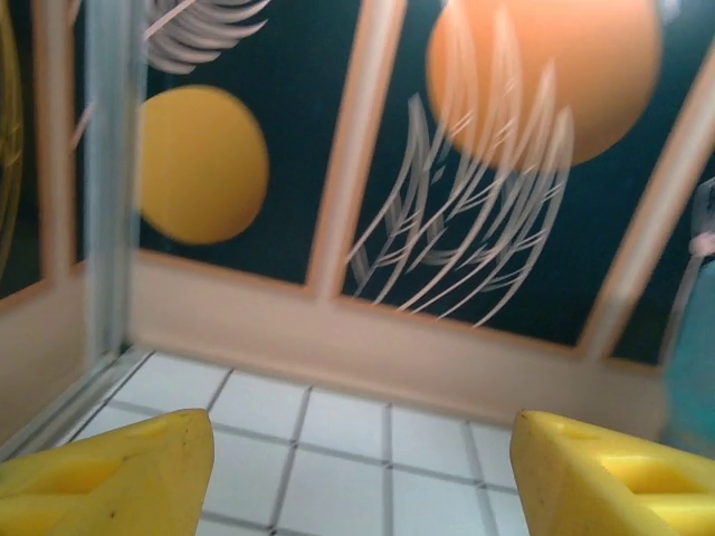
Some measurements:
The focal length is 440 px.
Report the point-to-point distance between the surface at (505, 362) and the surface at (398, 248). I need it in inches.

8.2 in

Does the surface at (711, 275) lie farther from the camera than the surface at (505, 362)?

no

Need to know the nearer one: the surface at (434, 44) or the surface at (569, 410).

the surface at (434, 44)

